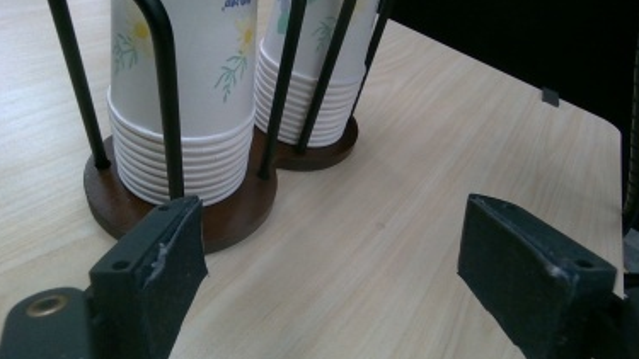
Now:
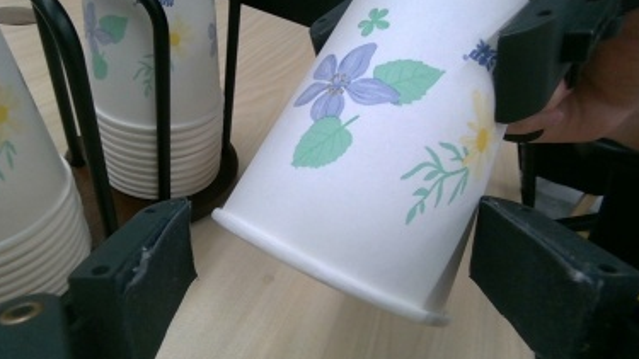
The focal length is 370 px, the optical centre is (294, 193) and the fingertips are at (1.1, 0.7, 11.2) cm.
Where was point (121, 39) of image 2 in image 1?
[314, 1]
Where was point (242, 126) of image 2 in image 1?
[359, 105]
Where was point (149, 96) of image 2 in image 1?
[319, 51]
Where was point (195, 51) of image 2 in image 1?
[363, 21]
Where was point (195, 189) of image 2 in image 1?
[325, 141]
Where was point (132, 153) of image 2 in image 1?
[289, 100]
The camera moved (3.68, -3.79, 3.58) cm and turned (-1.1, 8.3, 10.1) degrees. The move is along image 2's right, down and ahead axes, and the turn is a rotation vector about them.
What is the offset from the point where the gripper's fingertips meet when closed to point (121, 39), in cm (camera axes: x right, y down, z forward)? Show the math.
Same point in image 1: (314, 1)
Lens distortion: small
Corrected for the turn = (314, 1) rotated by (1.1, -8.3, -10.1) degrees = (225, -6)
Shift in x = 225 - 121 = 104 px
Pixels from centre = 225 - 294 = -69 px
Depth = (focal length * move right - pixels from centre * move ahead) / shift = (370 * 3.68 - (-69) * 3.58) / 104 = (1361.6 - (-247.02)) / 104 = 1608.62 / 104 = 15.5 cm
Right of the camera = (x - centre x) * depth / focal length = (121 - 294) * 15.5 / 370 = -7.2 cm
Down from the camera = (y - centre y) * depth / focal length = (39 - 193) * 15.5 / 370 = -6.5 cm
From the fingertips = (right, down, depth) - fingertips = (-7.2, -6.5, 15.5) - (1.1, 0.7, 11.2) = (-8.3, -7.2, 4.3) cm
If I closed now, would that point be between the fingertips? no
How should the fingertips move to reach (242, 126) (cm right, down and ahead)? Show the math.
Same point in image 1: (359, 105)
Lens distortion: small
Corrected for the turn = (359, 105) rotated by (1.1, -8.3, -10.1) degrees = (288, 93)
Shift in x = 288 - 242 = 46 px
Pixels from centre = 288 - 294 = -6 px
Depth = (focal length * move right - pixels from centre * move ahead) / shift = (370 * 3.68 - (-6) * 3.58) / 46 = (1361.6 - (-21.48)) / 46 = 1383.08 / 46 = 30.1 cm
Right of the camera = (x - centre x) * depth / focal length = (242 - 294) * 30.1 / 370 = -4.2 cm
Down from the camera = (y - centre y) * depth / focal length = (126 - 193) * 30.1 / 370 = -5.5 cm
From the fingertips = (right, down, depth) - fingertips = (-4.2, -5.5, 30.1) - (1.1, 0.7, 11.2) = (-5.3, -6.2, 18.9) cm
If I closed now, would that point be between the fingertips? no
